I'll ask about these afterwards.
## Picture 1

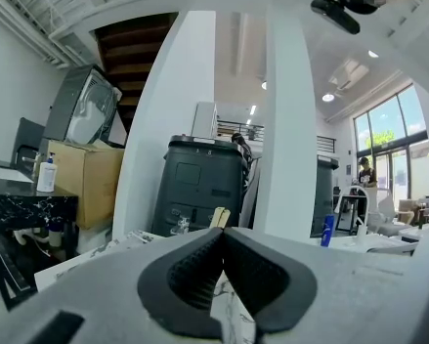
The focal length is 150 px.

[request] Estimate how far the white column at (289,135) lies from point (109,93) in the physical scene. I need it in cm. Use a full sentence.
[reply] A string stretched from point (109,93) to the white column at (289,135) would measure 191.1 cm.
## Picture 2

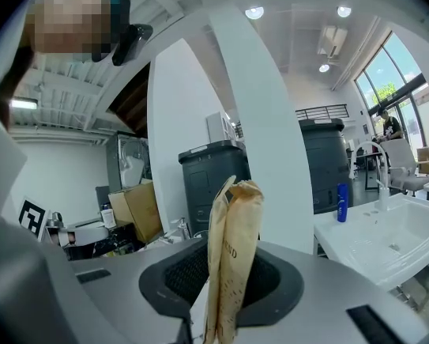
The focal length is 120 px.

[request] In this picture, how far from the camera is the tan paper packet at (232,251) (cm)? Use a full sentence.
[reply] The tan paper packet at (232,251) sits 7.2 cm from the camera.
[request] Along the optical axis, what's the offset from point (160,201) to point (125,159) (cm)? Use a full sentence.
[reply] The depth of point (125,159) exceeds that of point (160,201) by 52.7 cm.
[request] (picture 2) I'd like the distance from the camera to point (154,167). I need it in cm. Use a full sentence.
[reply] Point (154,167) sits 97.8 cm from the camera.
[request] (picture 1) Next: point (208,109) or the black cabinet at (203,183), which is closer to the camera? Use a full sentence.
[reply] Between point (208,109) and the black cabinet at (203,183), the one closer to the camera is the black cabinet at (203,183).
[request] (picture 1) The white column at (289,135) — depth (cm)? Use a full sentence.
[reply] As far as I can tell, the white column at (289,135) is 58.6 cm from the camera.
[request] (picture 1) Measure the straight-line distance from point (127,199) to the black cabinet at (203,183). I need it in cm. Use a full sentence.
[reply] In the real scene, point (127,199) and the black cabinet at (203,183) are separated by 49.2 cm, point to point.
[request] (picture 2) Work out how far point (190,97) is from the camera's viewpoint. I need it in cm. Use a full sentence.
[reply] From where the picture was taken, point (190,97) is about 170.0 cm away.
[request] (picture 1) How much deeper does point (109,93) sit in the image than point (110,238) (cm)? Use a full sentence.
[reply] The camera's distance to point (109,93) is greater than its distance to point (110,238) by 26.9 cm.
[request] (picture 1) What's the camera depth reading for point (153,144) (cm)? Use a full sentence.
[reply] As far as I can tell, point (153,144) is 105.5 cm from the camera.
